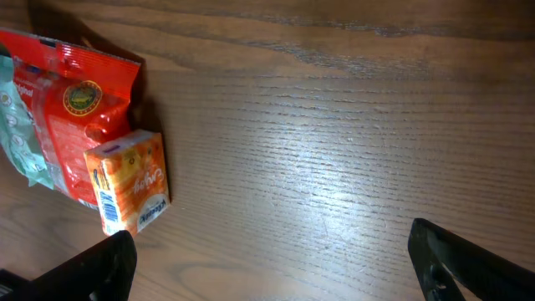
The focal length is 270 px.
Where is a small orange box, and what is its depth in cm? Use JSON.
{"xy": [125, 162], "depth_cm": 18.9}
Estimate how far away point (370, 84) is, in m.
0.148
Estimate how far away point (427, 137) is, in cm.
14.8
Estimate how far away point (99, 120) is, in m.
0.195
